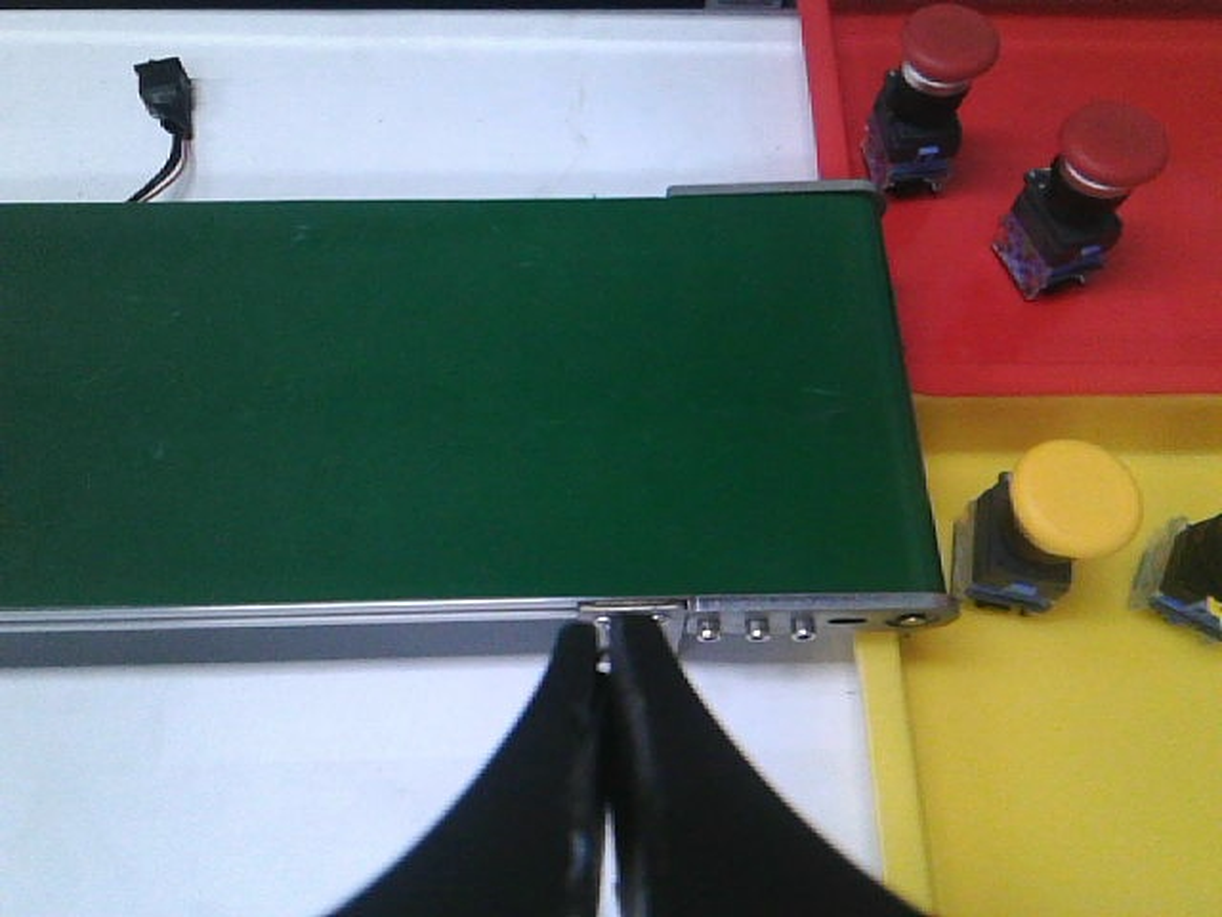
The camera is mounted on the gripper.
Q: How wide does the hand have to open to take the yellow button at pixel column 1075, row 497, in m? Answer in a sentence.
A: The width across the yellow button at pixel column 1075, row 497 works out to 0.036 m.
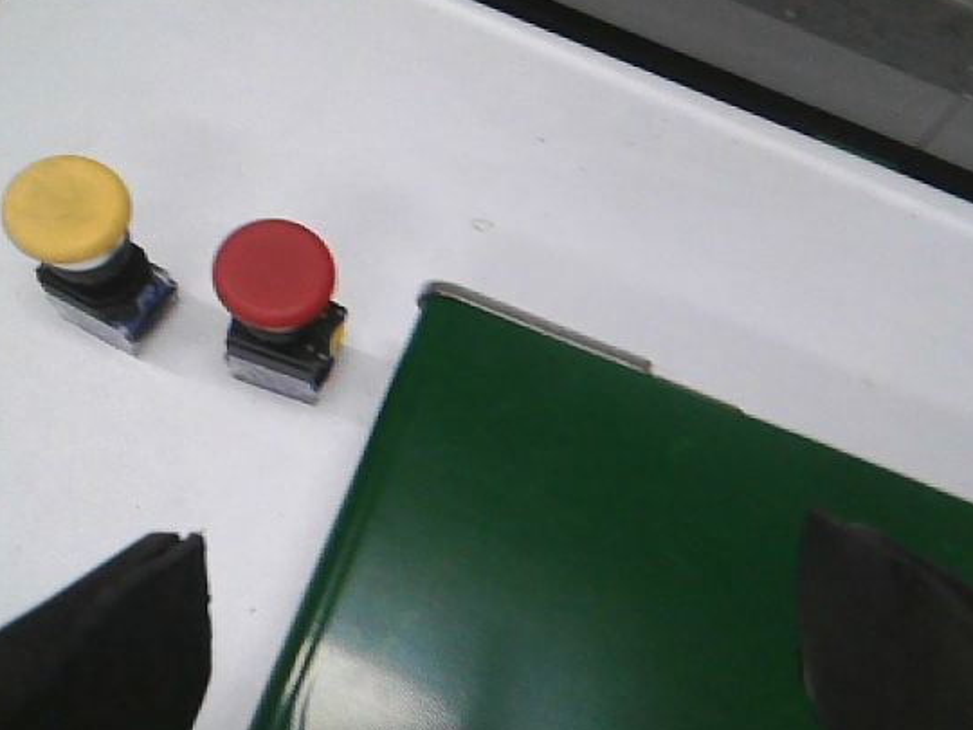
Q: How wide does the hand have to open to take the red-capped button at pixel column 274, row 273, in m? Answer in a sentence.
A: The width across the red-capped button at pixel column 274, row 273 works out to 0.037 m.
